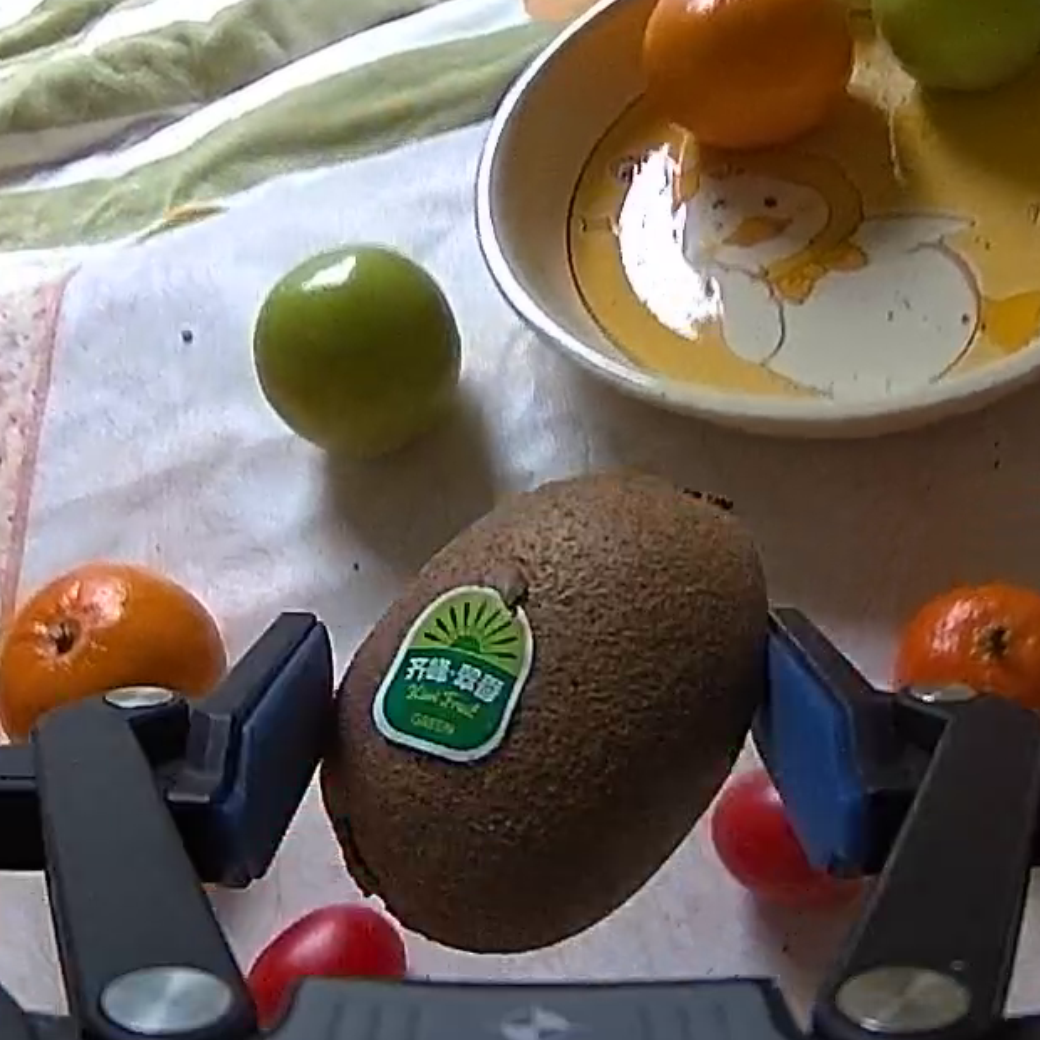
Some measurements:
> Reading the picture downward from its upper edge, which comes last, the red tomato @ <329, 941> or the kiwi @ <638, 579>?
the red tomato
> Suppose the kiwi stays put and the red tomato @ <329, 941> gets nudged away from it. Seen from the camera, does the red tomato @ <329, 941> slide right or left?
left
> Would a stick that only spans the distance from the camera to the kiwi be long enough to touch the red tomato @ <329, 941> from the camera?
no
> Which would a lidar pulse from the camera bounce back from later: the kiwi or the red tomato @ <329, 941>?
the red tomato
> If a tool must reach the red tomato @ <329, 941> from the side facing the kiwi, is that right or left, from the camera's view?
right
